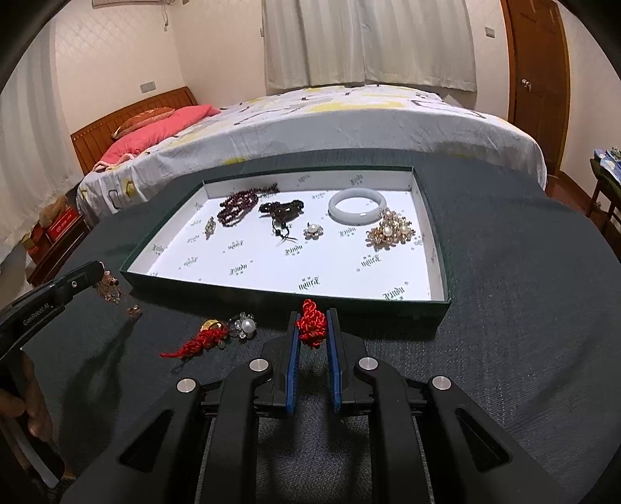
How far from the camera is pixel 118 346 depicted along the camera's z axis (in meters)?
0.17

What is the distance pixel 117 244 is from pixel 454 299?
514 mm

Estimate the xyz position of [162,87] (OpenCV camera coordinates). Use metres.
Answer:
(-1.340, -1.529, 1.352)

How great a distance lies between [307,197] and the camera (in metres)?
0.31

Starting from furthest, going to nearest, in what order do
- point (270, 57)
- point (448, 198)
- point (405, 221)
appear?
point (270, 57) → point (448, 198) → point (405, 221)

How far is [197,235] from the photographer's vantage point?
0.29 m

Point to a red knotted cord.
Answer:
[311,324]

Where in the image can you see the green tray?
[272,289]

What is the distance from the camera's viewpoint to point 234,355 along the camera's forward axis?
0.536 ft

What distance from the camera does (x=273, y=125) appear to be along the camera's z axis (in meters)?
0.52

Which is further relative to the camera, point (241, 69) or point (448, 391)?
point (241, 69)

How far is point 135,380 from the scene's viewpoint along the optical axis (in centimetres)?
14.8

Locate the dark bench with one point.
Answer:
(524, 310)

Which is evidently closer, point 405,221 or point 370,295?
point 370,295

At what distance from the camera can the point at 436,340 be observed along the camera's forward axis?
0.482ft

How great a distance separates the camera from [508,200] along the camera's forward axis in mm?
254

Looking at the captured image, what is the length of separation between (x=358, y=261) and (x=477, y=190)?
24.5 cm

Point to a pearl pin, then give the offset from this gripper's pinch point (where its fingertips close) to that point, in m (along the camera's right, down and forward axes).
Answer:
(245,325), offset (-0.052, 0.012, 0.038)

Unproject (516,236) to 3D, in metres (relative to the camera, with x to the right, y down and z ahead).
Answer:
(0.235, -0.027, 0.202)

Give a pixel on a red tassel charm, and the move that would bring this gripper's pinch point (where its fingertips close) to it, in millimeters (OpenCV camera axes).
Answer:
(202, 339), offset (-89, 27, 37)

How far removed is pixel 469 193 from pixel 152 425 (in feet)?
1.26

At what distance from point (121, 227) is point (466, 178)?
0.67m

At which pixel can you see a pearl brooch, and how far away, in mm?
(390, 231), 215 mm
